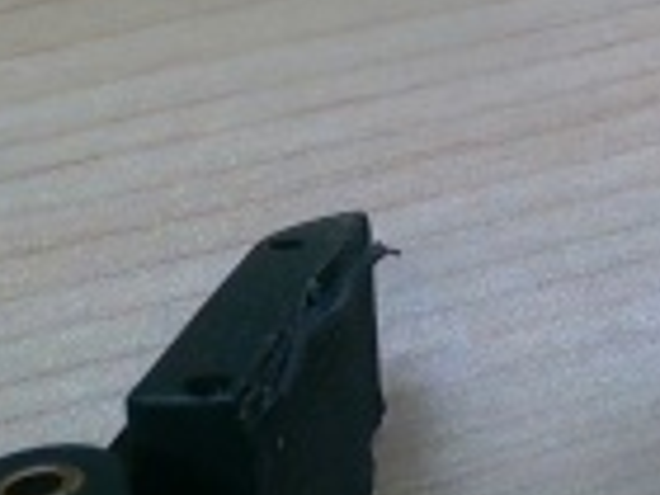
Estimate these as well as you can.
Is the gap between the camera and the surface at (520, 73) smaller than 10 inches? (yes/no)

Yes

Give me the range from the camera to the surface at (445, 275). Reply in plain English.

It's 4.5 inches away.

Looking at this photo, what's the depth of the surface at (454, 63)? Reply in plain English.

Maybe 5.1 inches.

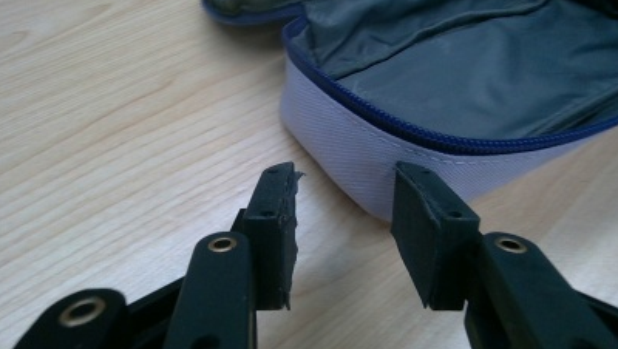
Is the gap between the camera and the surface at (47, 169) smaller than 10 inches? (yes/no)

Yes

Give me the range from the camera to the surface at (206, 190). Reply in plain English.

It's 5.7 inches away.

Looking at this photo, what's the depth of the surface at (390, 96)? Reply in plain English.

Maybe 7.1 inches.

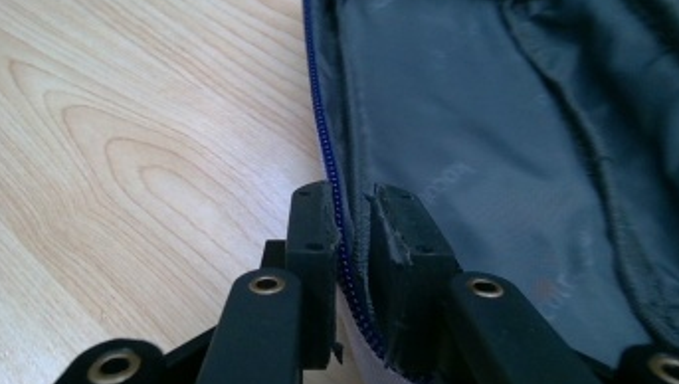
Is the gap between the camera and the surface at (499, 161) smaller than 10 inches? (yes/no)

Yes

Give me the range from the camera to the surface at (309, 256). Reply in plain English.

It's 3.0 inches away.

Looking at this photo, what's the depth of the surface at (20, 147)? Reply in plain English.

Maybe 6.3 inches.

